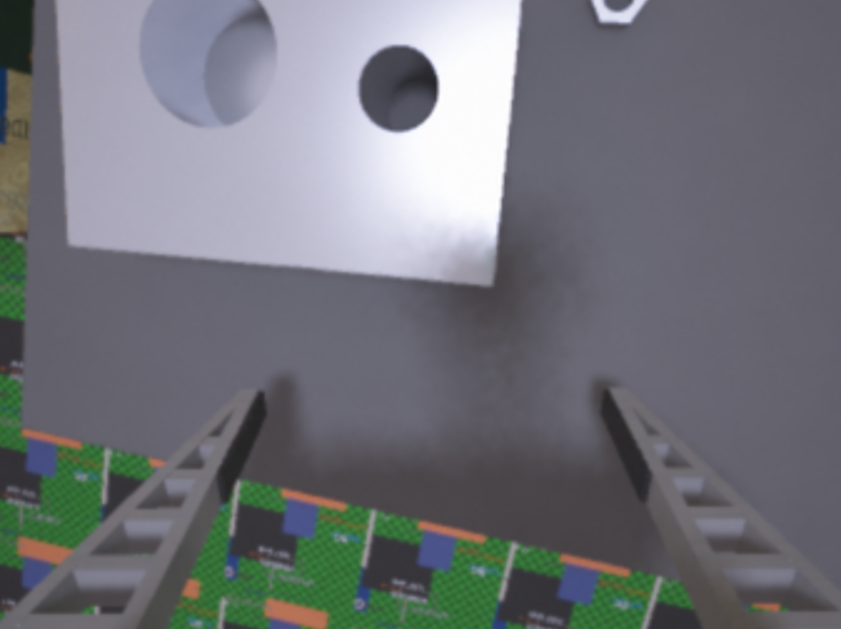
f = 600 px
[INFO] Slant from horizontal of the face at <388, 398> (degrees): 0 degrees
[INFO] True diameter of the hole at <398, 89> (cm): 1.9cm
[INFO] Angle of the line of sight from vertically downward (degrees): 13 degrees
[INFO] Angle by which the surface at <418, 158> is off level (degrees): 0 degrees
